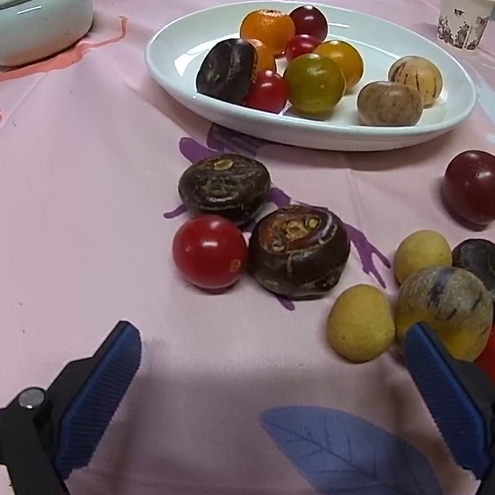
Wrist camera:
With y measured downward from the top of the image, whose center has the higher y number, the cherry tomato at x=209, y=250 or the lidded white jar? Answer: the cherry tomato
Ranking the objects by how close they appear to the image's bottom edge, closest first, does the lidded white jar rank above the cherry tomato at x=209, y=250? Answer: no
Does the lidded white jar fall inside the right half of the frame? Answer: no
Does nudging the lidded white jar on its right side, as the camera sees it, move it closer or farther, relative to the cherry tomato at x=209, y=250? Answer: farther
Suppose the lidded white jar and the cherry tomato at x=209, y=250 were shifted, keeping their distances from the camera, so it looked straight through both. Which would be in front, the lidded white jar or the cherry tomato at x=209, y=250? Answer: the cherry tomato
